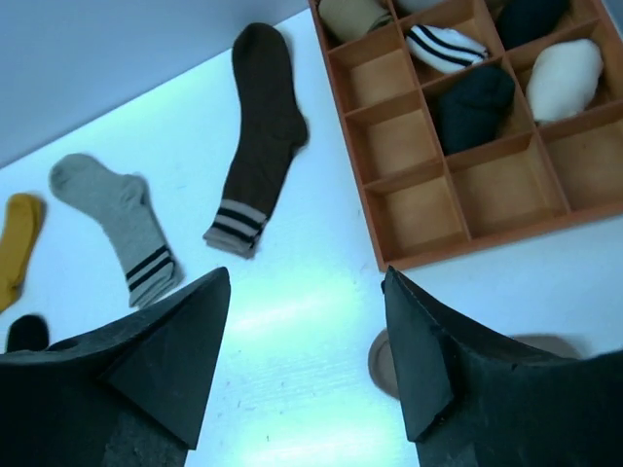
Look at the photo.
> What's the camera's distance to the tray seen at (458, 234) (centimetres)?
about 39.6 centimetres
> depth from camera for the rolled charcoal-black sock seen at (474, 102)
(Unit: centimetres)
about 36.6 centimetres
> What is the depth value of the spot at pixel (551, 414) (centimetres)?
about 4.9 centimetres
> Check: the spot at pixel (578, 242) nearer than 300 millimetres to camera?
no
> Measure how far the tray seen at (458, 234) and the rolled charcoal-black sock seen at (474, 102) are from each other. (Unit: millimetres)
about 131 millimetres
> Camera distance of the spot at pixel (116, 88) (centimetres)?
about 56.7 centimetres
